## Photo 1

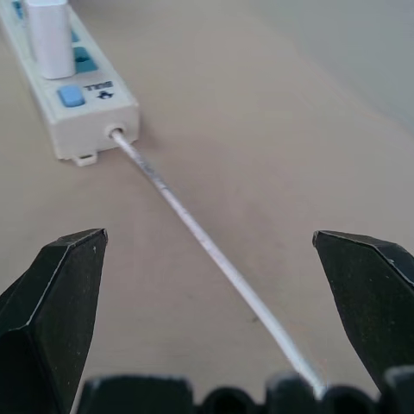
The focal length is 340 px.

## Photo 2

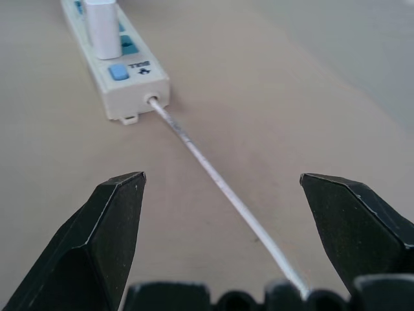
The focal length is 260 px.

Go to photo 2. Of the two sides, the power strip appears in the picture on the left.
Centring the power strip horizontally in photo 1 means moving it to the right.
